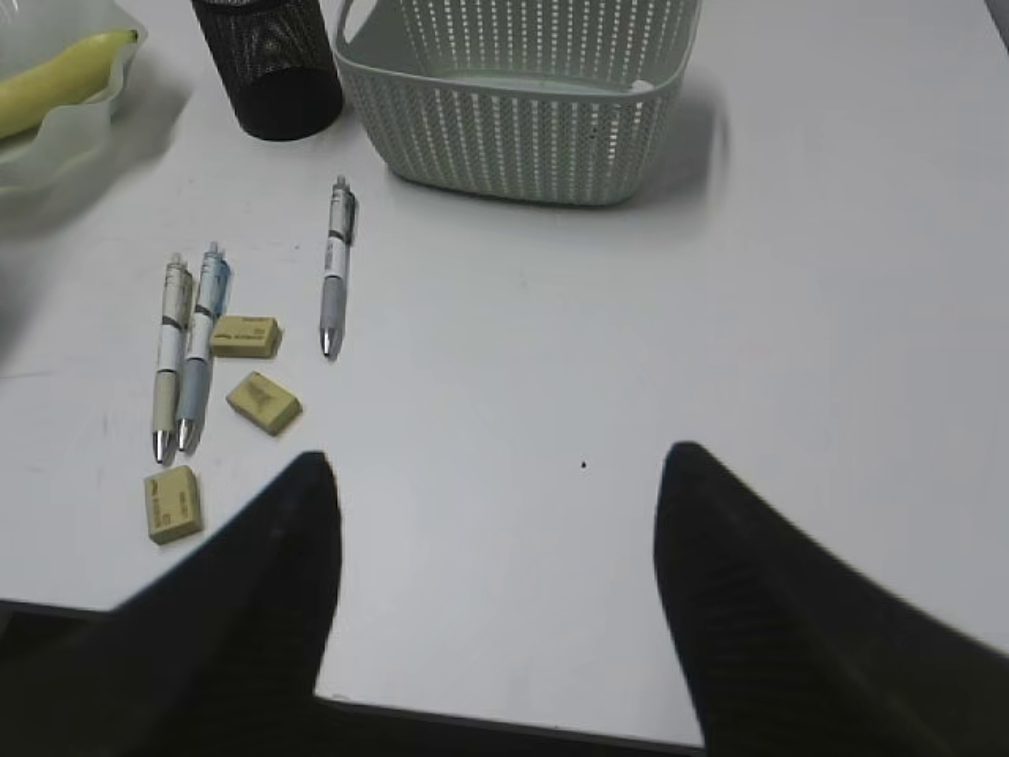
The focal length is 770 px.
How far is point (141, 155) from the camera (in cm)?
52.9
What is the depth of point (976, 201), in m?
0.461
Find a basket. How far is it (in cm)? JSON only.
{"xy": [538, 101], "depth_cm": 40.6}
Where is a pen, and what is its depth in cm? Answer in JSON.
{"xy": [215, 272], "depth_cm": 45.0}
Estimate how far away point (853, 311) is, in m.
0.417
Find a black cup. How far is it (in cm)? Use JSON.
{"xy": [271, 51], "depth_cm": 48.4}
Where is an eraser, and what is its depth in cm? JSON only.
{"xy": [174, 513], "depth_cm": 35.6}
